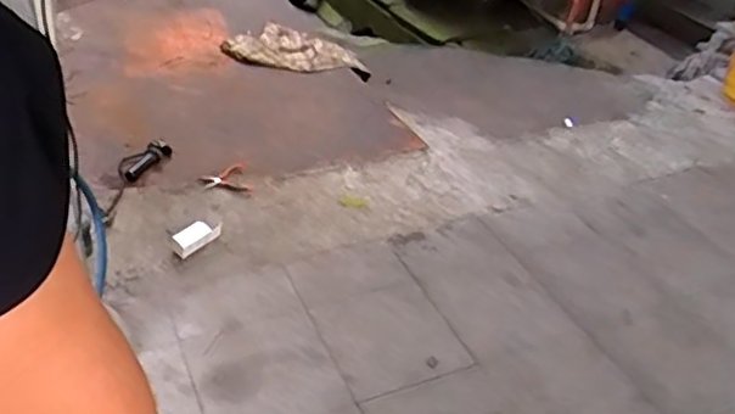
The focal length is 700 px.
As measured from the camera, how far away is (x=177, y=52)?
2492mm

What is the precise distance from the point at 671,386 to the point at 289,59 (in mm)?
1658

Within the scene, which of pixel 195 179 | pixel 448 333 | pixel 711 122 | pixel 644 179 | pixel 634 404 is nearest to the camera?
pixel 634 404

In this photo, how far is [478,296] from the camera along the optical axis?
1.68m

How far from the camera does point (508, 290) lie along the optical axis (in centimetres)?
172.7

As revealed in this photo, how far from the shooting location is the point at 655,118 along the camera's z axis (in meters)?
2.46

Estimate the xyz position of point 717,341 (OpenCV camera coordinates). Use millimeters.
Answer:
(868, 334, 1735)

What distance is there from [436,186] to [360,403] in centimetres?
76.5

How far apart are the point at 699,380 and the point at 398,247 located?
75.3 cm

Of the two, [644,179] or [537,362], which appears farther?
[644,179]

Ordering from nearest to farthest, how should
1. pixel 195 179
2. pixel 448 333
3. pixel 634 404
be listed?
1. pixel 634 404
2. pixel 448 333
3. pixel 195 179

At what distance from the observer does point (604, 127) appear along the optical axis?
7.854ft

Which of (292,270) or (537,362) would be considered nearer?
(537,362)

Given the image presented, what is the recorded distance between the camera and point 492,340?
5.237ft

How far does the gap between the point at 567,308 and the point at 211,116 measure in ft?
3.74

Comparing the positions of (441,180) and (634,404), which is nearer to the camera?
(634,404)

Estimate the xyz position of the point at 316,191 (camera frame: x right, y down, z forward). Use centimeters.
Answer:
(-13.7, -4.1, 189.9)

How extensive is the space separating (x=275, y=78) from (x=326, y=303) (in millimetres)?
1027

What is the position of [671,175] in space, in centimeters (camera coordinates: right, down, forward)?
(90.2, -9.2, 207.8)

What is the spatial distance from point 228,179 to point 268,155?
0.497 ft

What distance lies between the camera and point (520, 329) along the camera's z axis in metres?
1.63

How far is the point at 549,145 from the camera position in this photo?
223.0 centimetres

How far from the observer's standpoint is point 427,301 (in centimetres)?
167.0
